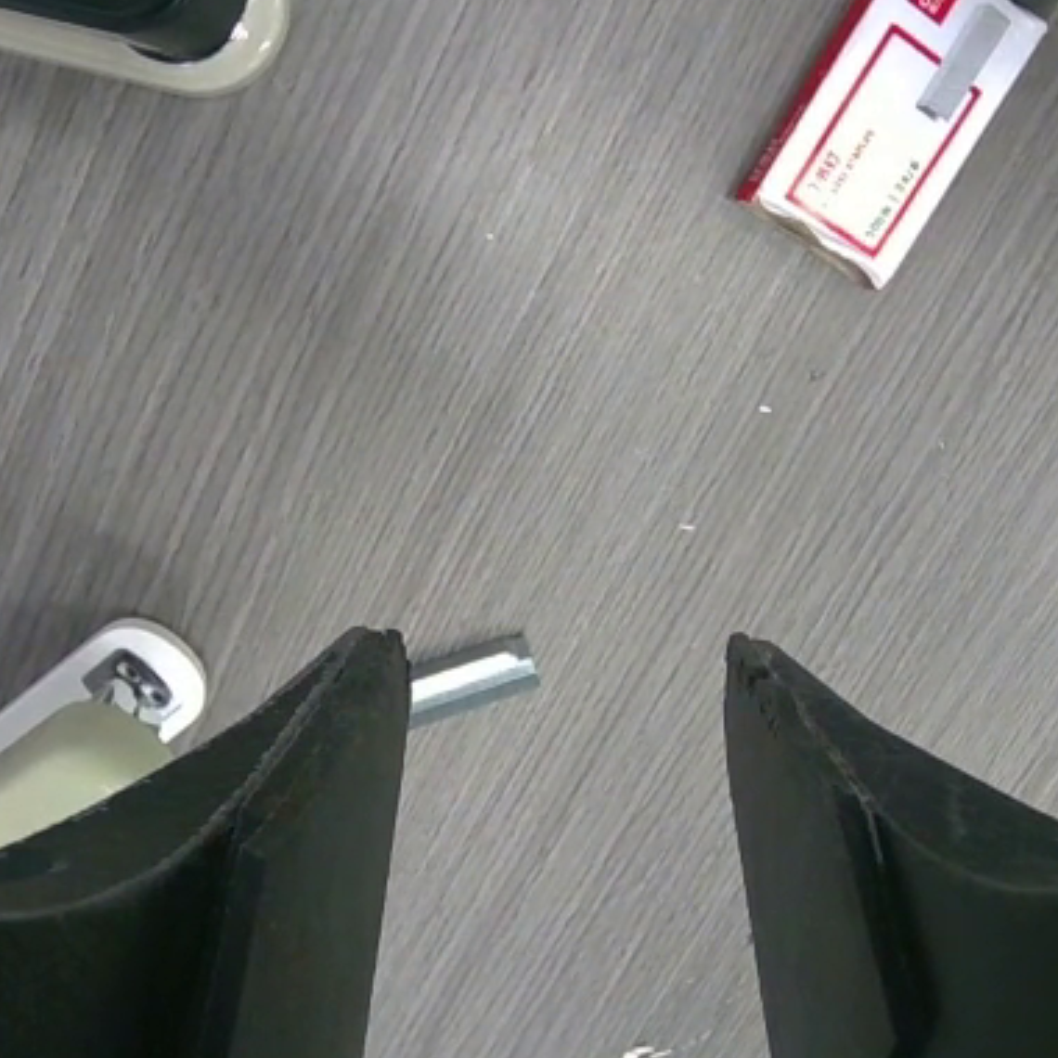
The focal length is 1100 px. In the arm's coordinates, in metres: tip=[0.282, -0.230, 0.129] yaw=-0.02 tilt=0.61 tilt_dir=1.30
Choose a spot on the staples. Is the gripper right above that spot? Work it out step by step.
Staples: pixel (474, 680)
Where the gripper would land: (480, 458)
Gap right in the picture ≈ -0.003 m
Gap up in the picture ≈ -0.057 m
Picture right, in the arm's axes = (cos(yaw), sin(yaw)) = (cos(-0.02), sin(-0.02)) = (1.000, -0.020)
Picture up, in the arm's axes = (-sin(yaw), cos(yaw)) = (0.020, 1.000)
Move = gap right × picture right + gap up × picture up = -0.003 × (1.000, -0.020) + (-0.057) × (0.020, 1.000) = (-0.004, -0.057) m
New position = tip + move = (0.282, -0.230) + (-0.004, -0.057) = (0.278, -0.287) m
Distance to move = √((-0.004)² + (-0.057)²) = 0.057 m
Lined up (within 0.02 m)? 0.057 ≥ 0.02, so no
